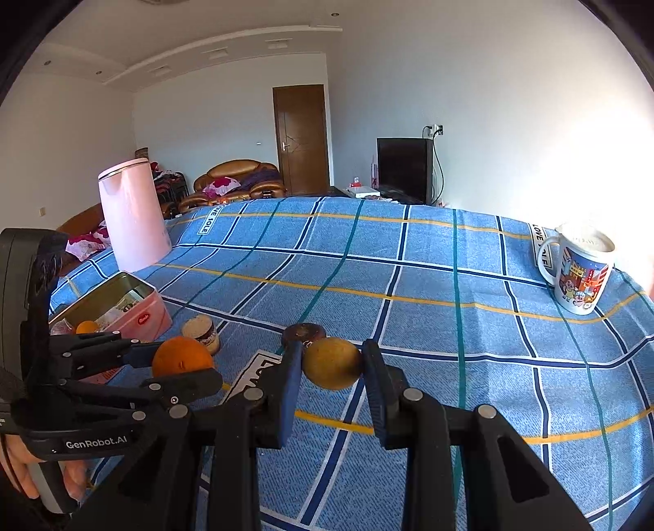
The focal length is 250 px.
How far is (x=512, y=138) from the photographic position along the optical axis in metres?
0.821

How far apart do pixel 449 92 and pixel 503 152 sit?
57.7 centimetres

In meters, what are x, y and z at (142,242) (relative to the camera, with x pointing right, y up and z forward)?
(-0.369, 0.076, 0.390)

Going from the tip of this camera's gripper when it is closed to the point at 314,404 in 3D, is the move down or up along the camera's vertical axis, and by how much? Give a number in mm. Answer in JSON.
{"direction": "down", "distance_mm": 53}

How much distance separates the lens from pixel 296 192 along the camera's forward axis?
4.325 meters

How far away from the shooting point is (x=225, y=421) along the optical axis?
0.210 ft

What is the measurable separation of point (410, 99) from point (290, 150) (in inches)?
113.22

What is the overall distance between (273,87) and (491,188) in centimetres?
397.7

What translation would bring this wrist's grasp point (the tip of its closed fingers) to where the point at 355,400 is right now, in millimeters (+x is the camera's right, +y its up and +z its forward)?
(17, -50, 40)

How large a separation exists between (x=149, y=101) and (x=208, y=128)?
1.418 m

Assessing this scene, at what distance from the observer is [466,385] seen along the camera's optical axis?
162 millimetres

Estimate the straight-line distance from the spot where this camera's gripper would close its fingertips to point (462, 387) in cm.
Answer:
11.5

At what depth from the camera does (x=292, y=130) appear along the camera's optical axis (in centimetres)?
376.9

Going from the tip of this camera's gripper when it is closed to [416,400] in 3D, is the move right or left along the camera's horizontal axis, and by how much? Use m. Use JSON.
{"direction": "right", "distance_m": 0.028}

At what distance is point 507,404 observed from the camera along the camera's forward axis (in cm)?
13.7

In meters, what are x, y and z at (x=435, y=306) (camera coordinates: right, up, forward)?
(0.114, -0.027, 0.253)

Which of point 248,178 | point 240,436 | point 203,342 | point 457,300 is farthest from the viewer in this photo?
point 248,178

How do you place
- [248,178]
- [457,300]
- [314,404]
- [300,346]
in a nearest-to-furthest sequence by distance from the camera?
[300,346] < [314,404] < [457,300] < [248,178]

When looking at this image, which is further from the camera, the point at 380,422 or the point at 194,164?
the point at 194,164

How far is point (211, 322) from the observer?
0.212 metres

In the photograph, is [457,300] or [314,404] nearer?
[314,404]

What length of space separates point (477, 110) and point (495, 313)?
4.521ft

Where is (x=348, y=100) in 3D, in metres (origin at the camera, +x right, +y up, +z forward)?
(0.248, 2.488, 2.791)

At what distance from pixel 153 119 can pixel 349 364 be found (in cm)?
501.6

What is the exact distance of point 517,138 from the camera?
0.792 m

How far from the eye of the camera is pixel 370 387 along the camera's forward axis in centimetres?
9.5

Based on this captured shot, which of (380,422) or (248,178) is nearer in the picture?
(380,422)
